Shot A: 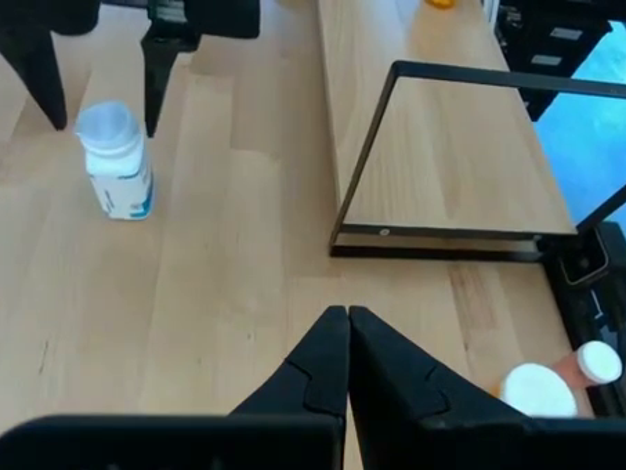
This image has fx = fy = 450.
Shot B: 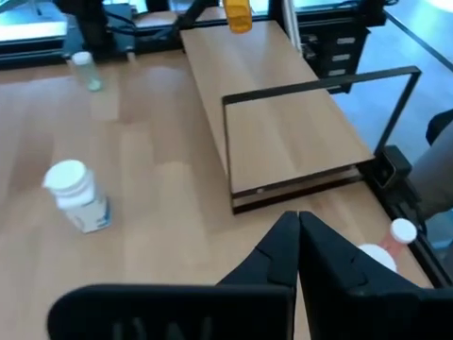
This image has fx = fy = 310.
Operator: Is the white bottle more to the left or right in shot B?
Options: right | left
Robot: left
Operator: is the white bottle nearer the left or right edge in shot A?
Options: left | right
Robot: left
